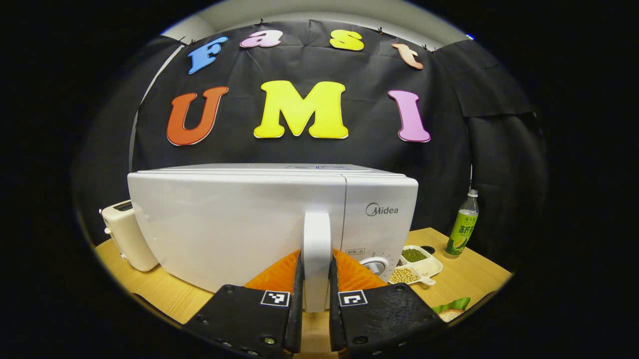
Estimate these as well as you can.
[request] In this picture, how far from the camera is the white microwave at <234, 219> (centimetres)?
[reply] 12.2 centimetres
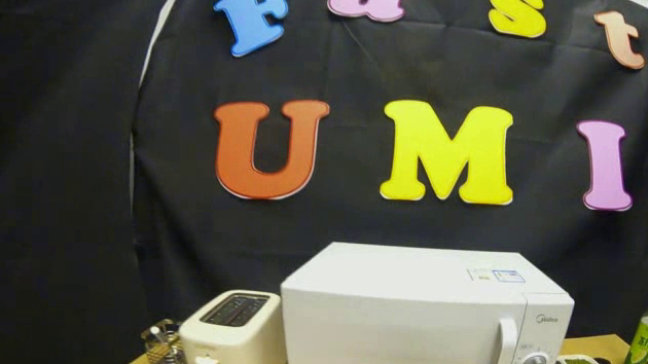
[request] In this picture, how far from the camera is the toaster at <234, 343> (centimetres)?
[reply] 40.9 centimetres
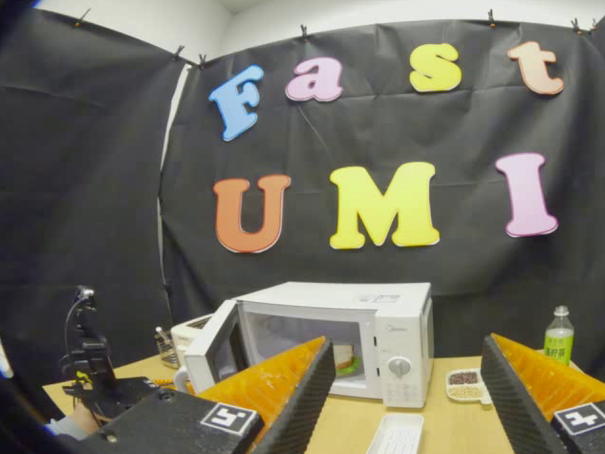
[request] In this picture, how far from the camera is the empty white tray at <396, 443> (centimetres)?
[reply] 36.3 centimetres
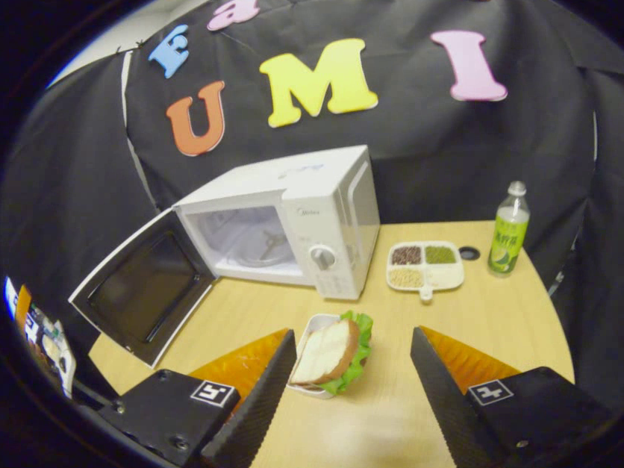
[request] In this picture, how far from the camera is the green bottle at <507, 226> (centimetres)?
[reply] 31.0 centimetres
